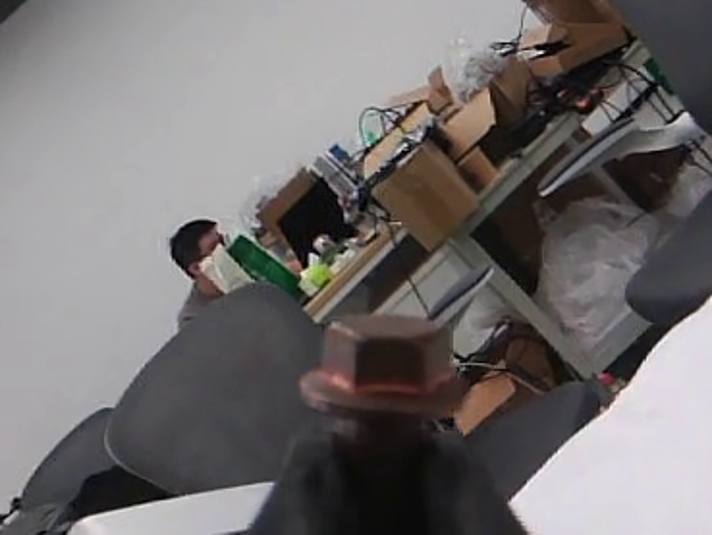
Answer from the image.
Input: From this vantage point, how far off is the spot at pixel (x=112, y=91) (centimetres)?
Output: around 355.7 cm
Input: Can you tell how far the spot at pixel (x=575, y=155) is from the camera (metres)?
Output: around 1.856 m
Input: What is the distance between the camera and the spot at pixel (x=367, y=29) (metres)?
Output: around 3.554 m
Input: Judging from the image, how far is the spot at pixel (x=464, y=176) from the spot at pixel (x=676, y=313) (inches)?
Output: around 33.6 in
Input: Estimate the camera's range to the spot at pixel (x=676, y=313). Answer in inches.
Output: around 59.3 in
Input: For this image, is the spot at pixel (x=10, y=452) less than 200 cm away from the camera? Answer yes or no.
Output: no
